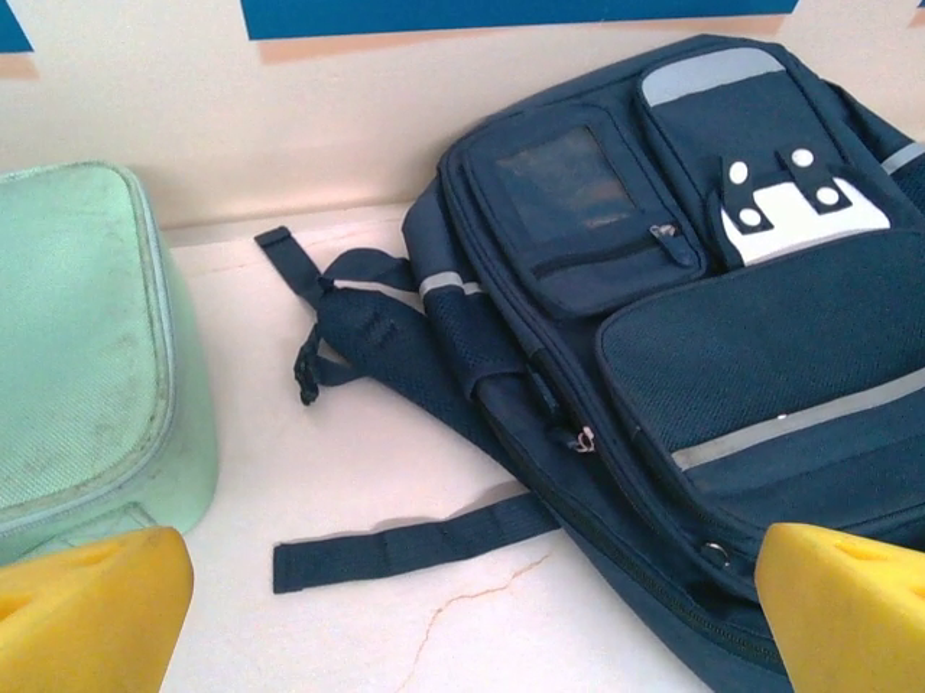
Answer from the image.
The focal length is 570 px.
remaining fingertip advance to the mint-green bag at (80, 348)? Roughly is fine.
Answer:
approx. 0.17 m
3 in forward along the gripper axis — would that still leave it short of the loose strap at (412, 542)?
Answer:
yes
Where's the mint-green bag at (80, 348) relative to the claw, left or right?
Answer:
left
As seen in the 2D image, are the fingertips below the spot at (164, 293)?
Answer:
yes
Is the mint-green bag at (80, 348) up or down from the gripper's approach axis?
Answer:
down
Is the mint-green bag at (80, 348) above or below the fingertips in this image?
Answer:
above
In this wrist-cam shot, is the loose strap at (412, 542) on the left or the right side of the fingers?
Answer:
left
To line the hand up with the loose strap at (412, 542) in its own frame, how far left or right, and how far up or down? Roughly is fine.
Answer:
0.03 m to the left, 0.17 m down
